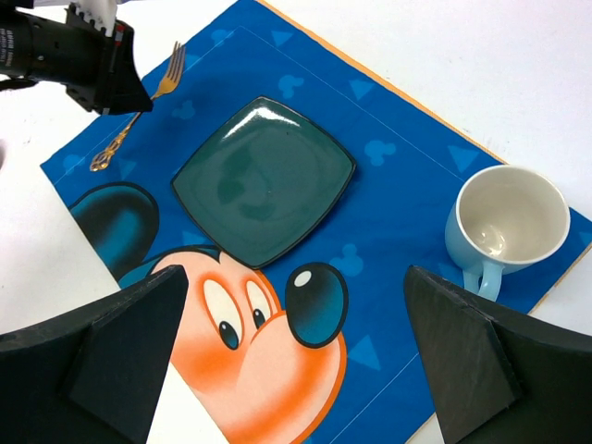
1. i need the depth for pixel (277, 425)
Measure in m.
0.35
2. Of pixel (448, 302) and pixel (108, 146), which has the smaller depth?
pixel (448, 302)
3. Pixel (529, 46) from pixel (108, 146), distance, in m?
0.56
